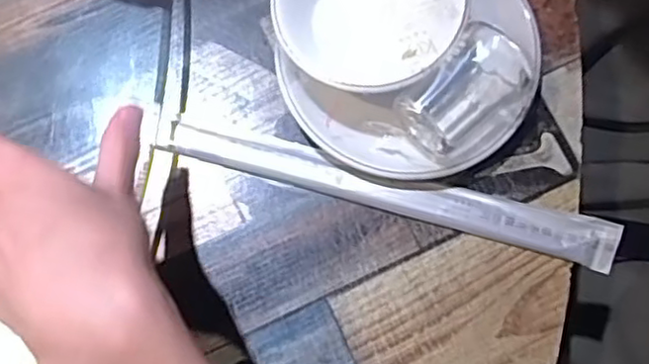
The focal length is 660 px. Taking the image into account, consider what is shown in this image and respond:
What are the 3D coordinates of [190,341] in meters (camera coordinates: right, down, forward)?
(-0.053, 0.063, 0.260)

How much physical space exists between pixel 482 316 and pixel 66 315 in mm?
244

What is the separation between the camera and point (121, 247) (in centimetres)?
26.6

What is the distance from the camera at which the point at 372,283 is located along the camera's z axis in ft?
1.31

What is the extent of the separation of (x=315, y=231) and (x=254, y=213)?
1.54 inches

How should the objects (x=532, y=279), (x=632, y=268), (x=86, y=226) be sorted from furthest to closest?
(x=632, y=268)
(x=532, y=279)
(x=86, y=226)

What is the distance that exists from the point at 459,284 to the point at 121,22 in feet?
0.90

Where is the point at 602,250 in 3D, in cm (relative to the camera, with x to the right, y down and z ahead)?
(16.8, 4.1, 39.7)

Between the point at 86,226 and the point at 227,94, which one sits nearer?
the point at 86,226

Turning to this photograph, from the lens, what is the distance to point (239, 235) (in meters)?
0.40

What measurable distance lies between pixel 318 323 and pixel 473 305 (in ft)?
0.31

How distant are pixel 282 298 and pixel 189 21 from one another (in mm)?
190

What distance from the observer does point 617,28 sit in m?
0.54

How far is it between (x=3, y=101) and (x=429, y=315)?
29.9 cm

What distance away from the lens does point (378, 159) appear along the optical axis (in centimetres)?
39.6

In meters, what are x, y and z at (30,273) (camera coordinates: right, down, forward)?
(-0.118, 0.037, 0.264)

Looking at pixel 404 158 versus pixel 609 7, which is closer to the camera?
pixel 404 158

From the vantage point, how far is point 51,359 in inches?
9.98

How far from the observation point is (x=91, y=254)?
25.9 centimetres

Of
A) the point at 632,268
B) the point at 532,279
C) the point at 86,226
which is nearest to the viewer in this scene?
the point at 86,226

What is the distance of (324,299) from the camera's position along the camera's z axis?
396 mm

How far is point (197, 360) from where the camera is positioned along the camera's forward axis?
0.26 metres
